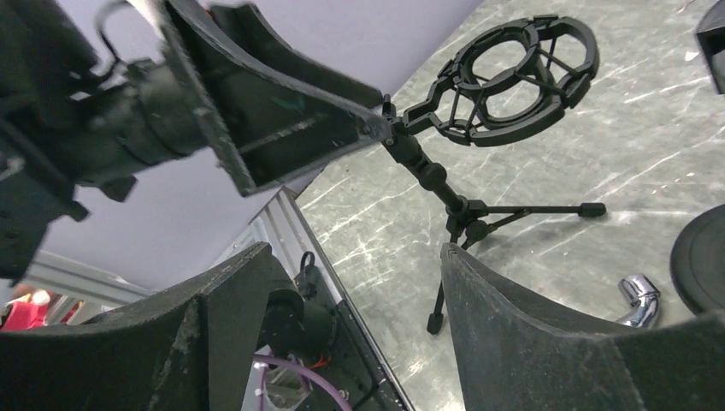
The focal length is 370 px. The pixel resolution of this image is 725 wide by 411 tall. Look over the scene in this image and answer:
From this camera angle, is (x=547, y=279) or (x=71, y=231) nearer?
(x=547, y=279)

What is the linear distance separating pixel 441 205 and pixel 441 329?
0.481 ft

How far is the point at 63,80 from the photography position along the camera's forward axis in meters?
0.204

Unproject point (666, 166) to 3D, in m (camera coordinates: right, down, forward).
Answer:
(0.264, -0.033, 0.326)

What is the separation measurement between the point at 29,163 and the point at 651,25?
0.563m

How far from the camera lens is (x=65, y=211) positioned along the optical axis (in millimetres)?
222

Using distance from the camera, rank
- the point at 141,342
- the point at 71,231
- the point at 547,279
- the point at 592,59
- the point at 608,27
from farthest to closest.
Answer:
the point at 71,231 > the point at 608,27 > the point at 547,279 > the point at 592,59 > the point at 141,342

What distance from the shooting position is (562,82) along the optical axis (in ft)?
0.660

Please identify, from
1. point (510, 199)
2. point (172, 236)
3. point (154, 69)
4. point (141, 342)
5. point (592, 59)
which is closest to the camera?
point (141, 342)

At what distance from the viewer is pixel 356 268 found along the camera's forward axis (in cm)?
48.0

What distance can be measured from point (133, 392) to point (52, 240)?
2.105ft

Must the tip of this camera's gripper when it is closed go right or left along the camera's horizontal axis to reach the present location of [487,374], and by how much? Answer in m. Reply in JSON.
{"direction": "right", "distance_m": 0.035}

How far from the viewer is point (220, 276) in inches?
4.12

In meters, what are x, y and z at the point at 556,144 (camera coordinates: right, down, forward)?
(0.202, -0.064, 0.398)

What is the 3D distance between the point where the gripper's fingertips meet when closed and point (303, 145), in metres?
0.076

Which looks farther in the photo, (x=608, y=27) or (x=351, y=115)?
(x=608, y=27)

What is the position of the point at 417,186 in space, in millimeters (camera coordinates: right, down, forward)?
(63, -23, 487)

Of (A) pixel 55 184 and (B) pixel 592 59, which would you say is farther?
(A) pixel 55 184

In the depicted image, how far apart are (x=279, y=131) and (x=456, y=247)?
0.366 feet

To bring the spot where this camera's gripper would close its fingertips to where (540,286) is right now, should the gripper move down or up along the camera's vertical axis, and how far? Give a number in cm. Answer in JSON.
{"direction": "down", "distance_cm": 5.7}

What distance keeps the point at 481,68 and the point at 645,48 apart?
19.1 centimetres

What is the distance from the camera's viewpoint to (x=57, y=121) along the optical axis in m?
0.207

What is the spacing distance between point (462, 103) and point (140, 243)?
0.552 m

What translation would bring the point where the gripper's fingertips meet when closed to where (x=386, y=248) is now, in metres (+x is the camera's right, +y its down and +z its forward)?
(0.028, 0.038, 0.317)

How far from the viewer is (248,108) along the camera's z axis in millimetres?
185

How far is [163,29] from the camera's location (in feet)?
0.519

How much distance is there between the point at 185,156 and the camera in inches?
9.20
